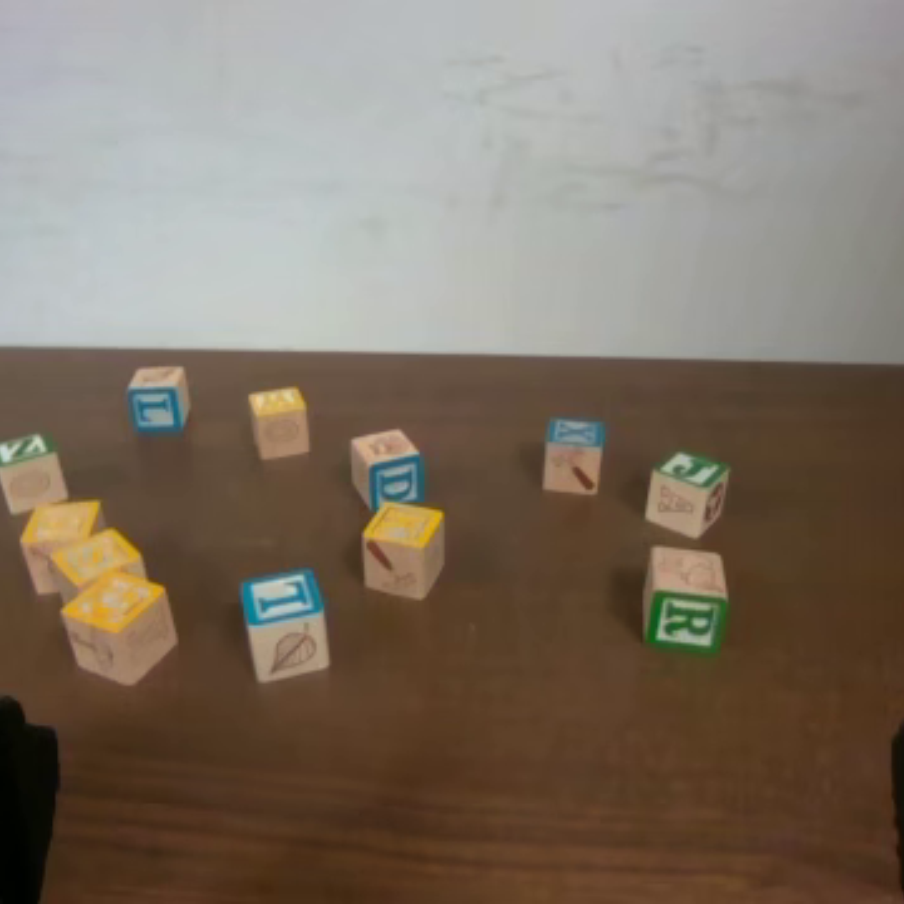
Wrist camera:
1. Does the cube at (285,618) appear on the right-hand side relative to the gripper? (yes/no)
no
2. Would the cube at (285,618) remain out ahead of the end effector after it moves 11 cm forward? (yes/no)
yes
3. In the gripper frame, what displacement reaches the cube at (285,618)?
left: 6.0 cm / down: 12.5 cm / forward: 19.5 cm
